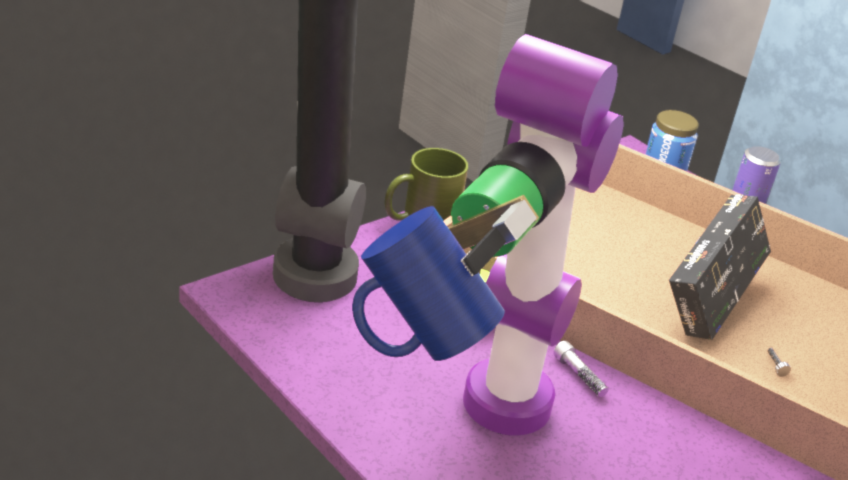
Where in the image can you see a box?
[720,266]

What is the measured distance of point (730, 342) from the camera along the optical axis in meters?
1.493

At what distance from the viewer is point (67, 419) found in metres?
2.533

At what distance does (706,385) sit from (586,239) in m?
0.360

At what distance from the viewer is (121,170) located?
133.75 inches

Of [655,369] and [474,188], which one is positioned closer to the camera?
[474,188]

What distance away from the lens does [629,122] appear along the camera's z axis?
13.361 feet

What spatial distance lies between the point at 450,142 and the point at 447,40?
1.073 feet

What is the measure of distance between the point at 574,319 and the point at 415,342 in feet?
1.761

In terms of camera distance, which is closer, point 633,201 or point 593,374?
point 593,374

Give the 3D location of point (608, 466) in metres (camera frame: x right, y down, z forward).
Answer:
(0.206, 0.253, 1.280)

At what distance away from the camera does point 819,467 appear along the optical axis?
51.71 inches

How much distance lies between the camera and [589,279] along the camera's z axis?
1572 mm

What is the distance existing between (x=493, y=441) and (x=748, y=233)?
48.0 cm

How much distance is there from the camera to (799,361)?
4.850ft

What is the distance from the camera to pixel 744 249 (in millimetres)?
1512

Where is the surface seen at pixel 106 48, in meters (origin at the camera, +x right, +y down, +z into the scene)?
(-1.121, -0.676, 4.038)

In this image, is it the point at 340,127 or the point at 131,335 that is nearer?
the point at 340,127
